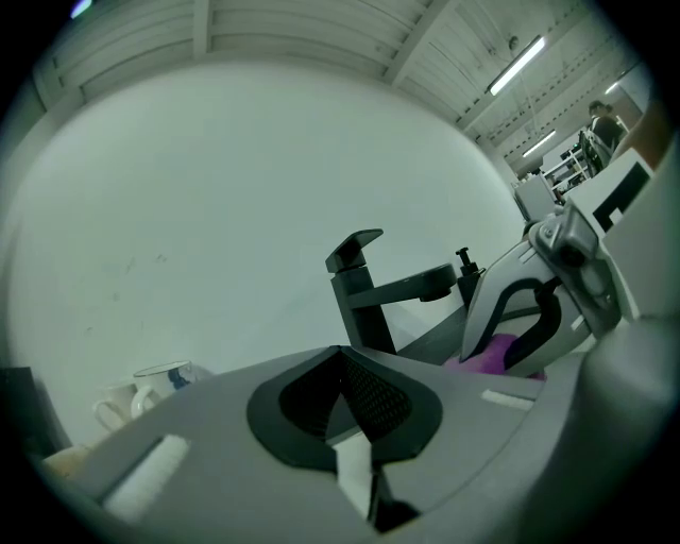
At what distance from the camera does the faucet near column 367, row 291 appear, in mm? 158 millimeters
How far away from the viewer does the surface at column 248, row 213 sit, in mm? 240 millimeters
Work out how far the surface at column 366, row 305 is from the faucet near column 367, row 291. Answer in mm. 15 millimeters
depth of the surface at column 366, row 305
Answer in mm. 162 millimeters
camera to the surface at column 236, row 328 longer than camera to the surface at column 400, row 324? no
